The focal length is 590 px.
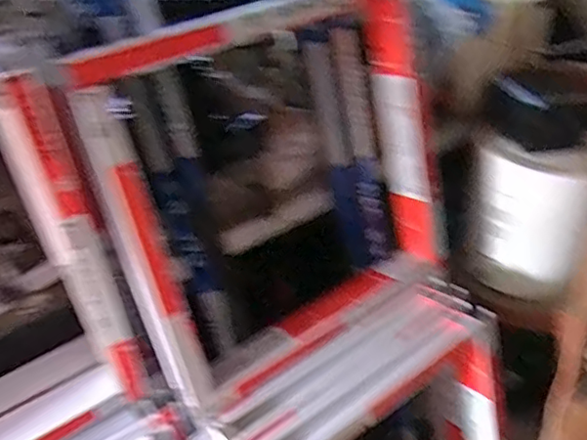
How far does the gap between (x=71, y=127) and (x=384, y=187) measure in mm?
623

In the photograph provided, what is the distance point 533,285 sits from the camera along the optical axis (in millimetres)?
1336

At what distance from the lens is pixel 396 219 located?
1.188 meters

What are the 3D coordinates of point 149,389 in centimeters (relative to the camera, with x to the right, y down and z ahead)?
(-25.0, 29.7, 103.2)

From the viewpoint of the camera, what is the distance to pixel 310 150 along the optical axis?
1.227 meters

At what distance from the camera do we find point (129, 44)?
800 mm

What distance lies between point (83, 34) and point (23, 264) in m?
0.420

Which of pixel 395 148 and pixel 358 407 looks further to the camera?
pixel 395 148

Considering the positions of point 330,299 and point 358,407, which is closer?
point 358,407

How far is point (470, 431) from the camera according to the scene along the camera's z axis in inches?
48.63

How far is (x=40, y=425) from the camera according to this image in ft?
3.089

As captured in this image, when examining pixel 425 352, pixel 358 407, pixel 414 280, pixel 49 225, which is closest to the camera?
pixel 49 225

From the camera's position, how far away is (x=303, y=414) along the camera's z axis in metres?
0.971

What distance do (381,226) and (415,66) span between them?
33.3 centimetres

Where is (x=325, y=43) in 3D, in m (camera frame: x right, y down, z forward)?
(0.059, -0.319, 1.061)

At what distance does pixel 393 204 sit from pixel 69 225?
0.626 meters

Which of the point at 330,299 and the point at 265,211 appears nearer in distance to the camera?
the point at 330,299

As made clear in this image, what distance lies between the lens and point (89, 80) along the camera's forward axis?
0.759 meters

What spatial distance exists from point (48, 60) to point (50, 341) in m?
0.515

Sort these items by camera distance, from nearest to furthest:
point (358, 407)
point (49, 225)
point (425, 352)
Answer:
point (49, 225)
point (358, 407)
point (425, 352)

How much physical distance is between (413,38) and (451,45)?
14.47 inches

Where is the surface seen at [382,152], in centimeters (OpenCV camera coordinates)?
(17.4, -13.2, 113.7)

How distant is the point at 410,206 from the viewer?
1166mm
